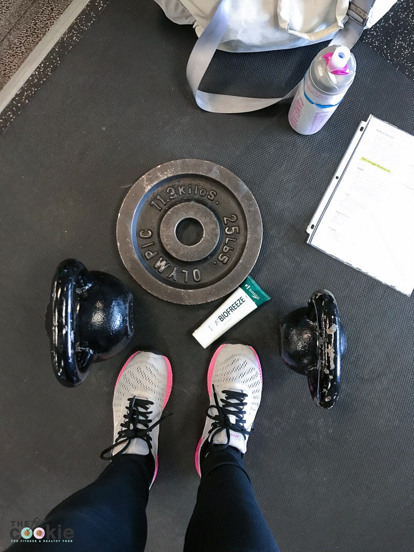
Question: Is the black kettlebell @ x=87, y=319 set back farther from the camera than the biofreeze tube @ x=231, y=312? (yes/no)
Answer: no

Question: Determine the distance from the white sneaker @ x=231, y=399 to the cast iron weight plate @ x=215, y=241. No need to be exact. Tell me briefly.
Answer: Around 29 centimeters.

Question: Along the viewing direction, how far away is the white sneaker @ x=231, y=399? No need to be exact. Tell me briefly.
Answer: Roughly 84 centimeters.

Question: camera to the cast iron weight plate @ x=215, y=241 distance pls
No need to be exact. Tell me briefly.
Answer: Approximately 85 centimeters.

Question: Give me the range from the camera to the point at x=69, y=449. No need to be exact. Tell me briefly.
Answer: Its depth is about 87 centimeters.

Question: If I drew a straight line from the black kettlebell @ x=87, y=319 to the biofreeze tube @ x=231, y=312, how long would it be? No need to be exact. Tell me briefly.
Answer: Around 27 centimeters, point to point.

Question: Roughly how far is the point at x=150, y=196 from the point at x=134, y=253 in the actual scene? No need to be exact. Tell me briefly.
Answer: About 11 centimeters.

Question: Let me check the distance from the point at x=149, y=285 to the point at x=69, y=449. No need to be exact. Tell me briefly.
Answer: Best guess: 35 centimeters.

